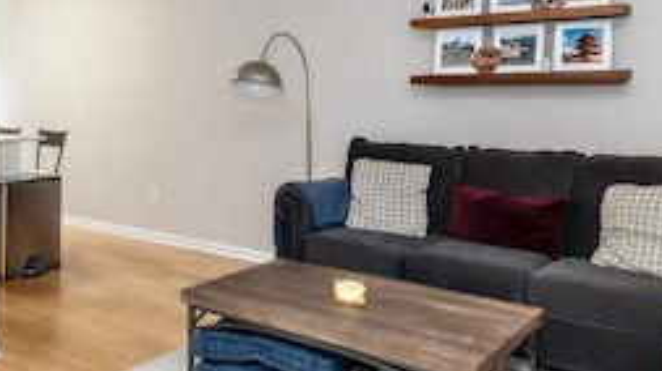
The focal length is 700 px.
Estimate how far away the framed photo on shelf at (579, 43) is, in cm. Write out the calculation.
Opposite edges: (553, 45), (612, 45)
True size ~ 30.7 cm
Size in the image = 612 - 553 = 59 px
Depth = focal length * true size / size in the image = 700 * 30.7 / 59 = 364.2 cm
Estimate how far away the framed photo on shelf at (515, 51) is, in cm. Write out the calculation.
Opposite edges: (494, 45), (545, 45)
True size ~ 27.9 cm
Size in the image = 545 - 494 = 51 px
Depth = focal length * true size / size in the image = 700 * 27.9 / 51 = 382.9 cm
